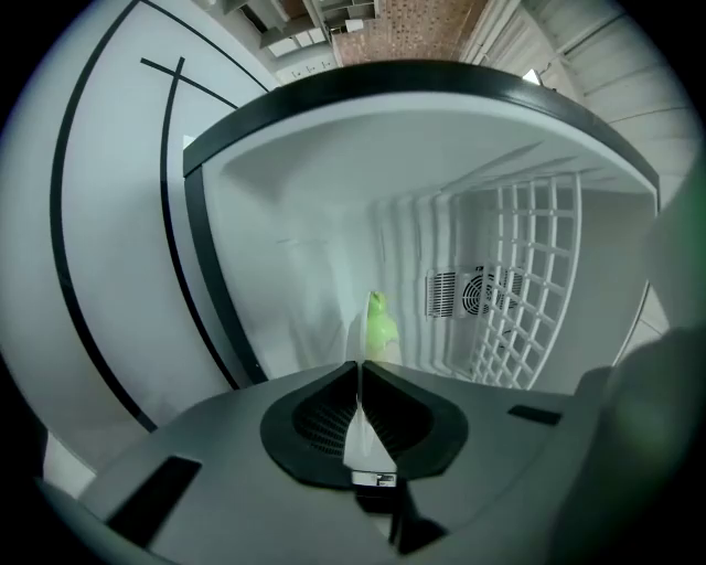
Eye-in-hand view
(1) Checking: how far is pixel 246,257 from my camera right now?
Solution: Approx. 3.6 in
(2) how much deeper in the frame is pixel 437,302 than pixel 213,213
Solution: Approx. 8.7 in
(3) So how far away from us is pixel 490,243 in this picture?
Solution: Approx. 8.4 in
(4) Next: pixel 263,330 or pixel 236,171, which is closer to the camera?
Solution: Pixel 236,171
(5) Taking depth into account, what's the distance between pixel 246,257 and pixel 213,213?
Solution: Approx. 1.3 in
(6) Could you check if pixel 346,372 is closer to the camera than 7.8 in? Answer yes or no.
Solution: Yes
(7) How far does pixel 437,302 sit from pixel 346,372?
Solution: Approx. 9.9 in
